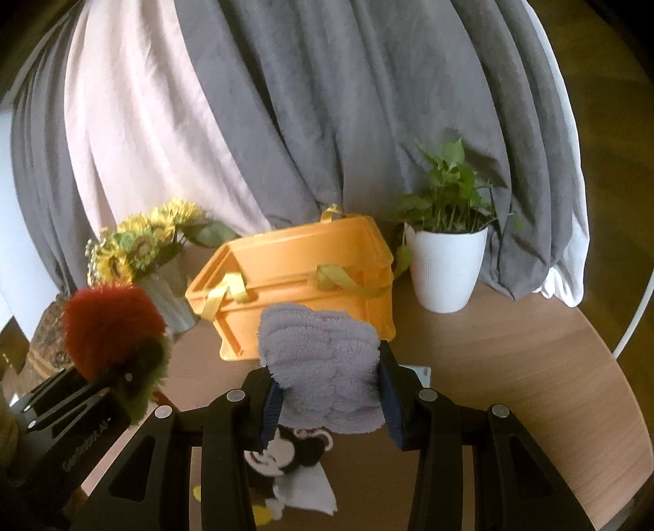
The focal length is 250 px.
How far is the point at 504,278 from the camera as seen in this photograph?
1.282ft

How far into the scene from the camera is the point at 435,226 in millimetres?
320

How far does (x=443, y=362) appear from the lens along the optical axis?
0.31 meters

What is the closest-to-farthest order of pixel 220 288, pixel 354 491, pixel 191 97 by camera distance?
pixel 354 491 → pixel 220 288 → pixel 191 97

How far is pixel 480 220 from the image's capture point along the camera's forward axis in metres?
0.32

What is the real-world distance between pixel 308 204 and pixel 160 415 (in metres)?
0.46

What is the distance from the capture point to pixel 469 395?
0.840ft

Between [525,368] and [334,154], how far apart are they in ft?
1.57

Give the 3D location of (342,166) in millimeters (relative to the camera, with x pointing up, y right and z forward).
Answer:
(205, 22, 415)

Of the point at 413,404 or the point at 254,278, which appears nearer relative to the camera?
the point at 413,404

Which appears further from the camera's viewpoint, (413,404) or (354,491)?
(354,491)

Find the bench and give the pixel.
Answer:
(531,388)

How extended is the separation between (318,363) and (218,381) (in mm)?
326

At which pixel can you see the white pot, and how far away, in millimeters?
(444, 266), 333 millimeters

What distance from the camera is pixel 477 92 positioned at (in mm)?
251

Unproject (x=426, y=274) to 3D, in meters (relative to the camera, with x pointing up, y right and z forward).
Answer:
(0.010, 0.146, 0.360)

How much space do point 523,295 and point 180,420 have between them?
1.655 feet

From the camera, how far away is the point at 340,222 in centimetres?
43.4

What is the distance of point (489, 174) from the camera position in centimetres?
33.3
